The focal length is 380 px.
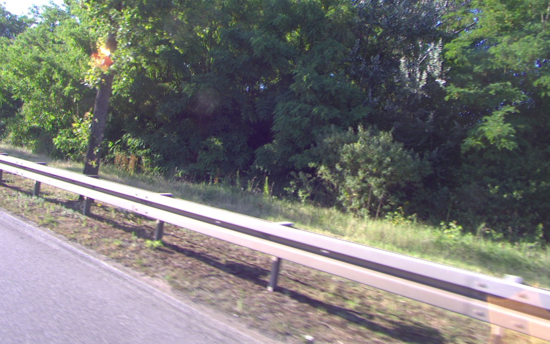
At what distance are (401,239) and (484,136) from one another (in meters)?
4.89

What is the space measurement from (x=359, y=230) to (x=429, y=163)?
6224 mm

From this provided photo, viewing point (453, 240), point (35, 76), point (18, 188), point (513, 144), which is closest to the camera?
point (453, 240)

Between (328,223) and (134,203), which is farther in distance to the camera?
(328,223)

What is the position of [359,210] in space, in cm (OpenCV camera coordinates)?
(252, 109, 1166)

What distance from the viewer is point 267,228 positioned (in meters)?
7.76

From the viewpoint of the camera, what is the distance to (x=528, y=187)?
11256 millimetres

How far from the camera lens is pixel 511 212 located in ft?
37.6

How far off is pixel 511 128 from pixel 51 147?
20.0 m

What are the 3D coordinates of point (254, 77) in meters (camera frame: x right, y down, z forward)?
(-0.92, -3.98, 16.59)

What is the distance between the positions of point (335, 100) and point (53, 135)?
14561 mm

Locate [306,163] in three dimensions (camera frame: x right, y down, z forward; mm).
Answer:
(1017, -282, 12846)

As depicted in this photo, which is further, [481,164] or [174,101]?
[174,101]

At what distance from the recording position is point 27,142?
67.6 ft

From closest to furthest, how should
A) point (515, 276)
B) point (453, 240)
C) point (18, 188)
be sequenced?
1. point (515, 276)
2. point (453, 240)
3. point (18, 188)

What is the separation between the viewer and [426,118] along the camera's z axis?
12295 millimetres

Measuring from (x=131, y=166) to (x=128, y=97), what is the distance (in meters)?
2.66

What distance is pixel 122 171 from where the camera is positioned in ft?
52.1

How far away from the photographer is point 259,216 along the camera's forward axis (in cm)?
907

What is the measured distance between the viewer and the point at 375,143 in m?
10.8

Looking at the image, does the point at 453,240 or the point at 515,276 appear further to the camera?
the point at 453,240

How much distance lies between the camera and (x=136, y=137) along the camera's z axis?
54.7 ft

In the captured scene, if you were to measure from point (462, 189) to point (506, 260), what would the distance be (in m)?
5.11
